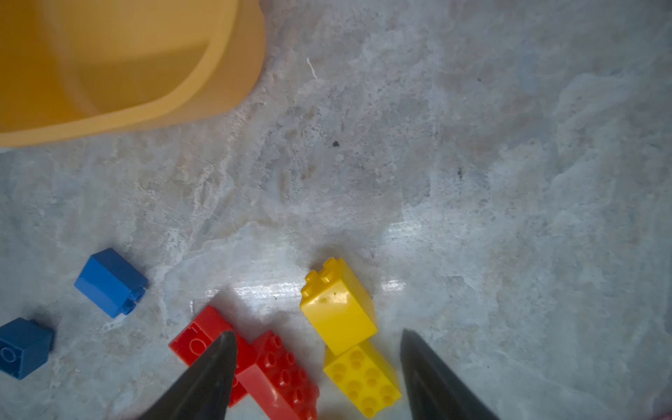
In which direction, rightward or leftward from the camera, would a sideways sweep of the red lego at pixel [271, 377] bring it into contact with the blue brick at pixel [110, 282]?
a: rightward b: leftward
b: leftward
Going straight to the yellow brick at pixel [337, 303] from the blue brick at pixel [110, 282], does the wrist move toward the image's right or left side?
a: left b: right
b: right
